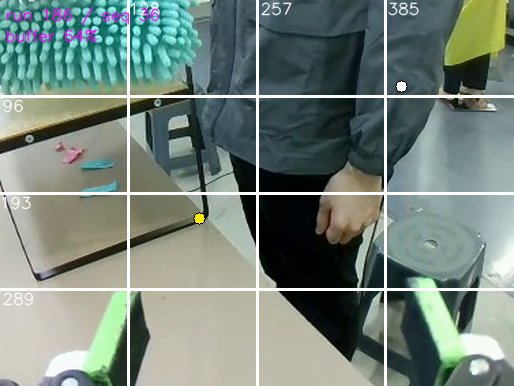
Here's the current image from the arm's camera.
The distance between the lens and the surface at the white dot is five hundred nine millimetres.
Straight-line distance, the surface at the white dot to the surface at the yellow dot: two hundred seventy-four millimetres.
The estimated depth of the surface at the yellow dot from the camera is five hundred seventy-one millimetres.
